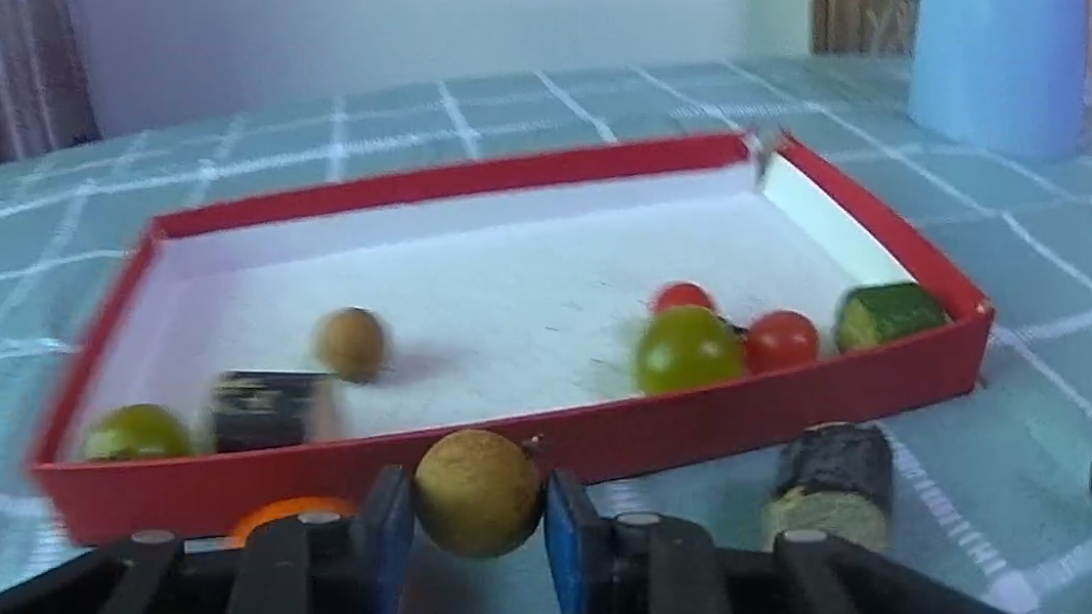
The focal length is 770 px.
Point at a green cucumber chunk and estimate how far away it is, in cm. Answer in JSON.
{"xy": [889, 315], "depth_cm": 22.9}
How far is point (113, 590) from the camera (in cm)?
8.4
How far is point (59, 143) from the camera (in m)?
1.187
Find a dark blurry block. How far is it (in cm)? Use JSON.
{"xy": [270, 409], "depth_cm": 20.4}
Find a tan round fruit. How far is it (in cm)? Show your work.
Pixel: (478, 493)
Edges: (478, 429), (478, 559)
Size in the image = 559 − 429 = 130 px
Real size ≈ 2.6 cm
Depth = focal length × real size / size in the image = 770 × 2.6 / 130 = 15.4 cm
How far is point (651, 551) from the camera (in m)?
0.096
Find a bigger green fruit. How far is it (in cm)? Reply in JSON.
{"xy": [688, 351], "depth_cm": 22.5}
